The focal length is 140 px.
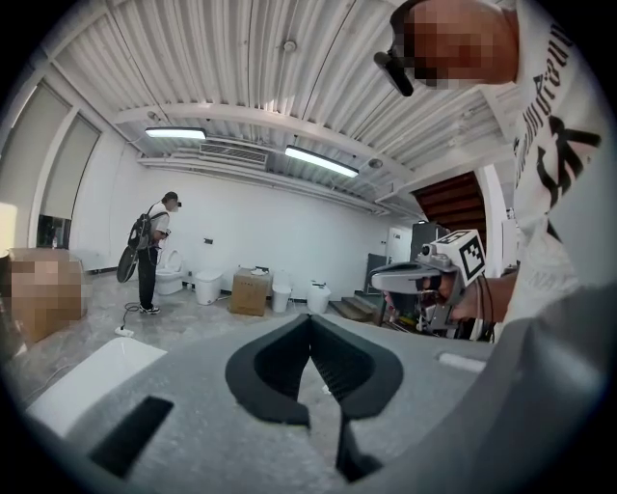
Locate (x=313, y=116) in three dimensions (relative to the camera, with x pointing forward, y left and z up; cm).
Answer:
(157.3, -6.6, 171.6)

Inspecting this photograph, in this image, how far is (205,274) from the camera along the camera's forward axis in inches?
90.48

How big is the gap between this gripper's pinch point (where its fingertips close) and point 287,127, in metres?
2.19

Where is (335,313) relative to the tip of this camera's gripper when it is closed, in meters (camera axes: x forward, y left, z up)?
(2.874, -0.583, -1.440)

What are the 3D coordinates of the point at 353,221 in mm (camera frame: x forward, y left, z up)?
(3749, -1179, 621)

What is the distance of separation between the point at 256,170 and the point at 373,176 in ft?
7.75

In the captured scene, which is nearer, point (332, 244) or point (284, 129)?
point (284, 129)

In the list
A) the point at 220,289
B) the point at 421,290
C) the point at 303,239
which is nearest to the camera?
the point at 421,290

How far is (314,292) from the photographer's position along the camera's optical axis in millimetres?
2976

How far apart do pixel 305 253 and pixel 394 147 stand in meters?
2.69

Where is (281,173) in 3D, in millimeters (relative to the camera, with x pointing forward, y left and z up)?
(3241, 640, 1708)

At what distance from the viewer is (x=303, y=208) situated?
335.4 cm

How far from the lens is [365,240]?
3.87 m

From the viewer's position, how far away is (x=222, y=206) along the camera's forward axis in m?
2.83

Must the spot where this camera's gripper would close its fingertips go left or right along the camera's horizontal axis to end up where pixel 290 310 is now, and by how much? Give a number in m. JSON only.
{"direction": "left", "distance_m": 0.373}

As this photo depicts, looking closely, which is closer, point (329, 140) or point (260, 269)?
point (329, 140)

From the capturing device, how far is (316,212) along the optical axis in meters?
3.45

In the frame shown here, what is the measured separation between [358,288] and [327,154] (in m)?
3.32

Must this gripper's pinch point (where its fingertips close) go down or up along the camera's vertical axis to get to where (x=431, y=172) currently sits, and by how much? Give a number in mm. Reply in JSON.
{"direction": "up", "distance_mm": 1243}

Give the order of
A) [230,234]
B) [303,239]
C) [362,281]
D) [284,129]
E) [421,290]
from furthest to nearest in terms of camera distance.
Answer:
[362,281] > [303,239] > [230,234] > [284,129] > [421,290]

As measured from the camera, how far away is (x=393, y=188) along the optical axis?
9.065 feet

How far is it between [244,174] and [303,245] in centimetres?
198.0

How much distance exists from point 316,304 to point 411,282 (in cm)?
296.4

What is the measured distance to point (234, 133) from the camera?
195.4cm

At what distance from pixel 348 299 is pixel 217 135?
446.6 centimetres

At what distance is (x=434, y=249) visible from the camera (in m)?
0.20

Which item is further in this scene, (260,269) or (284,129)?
(260,269)
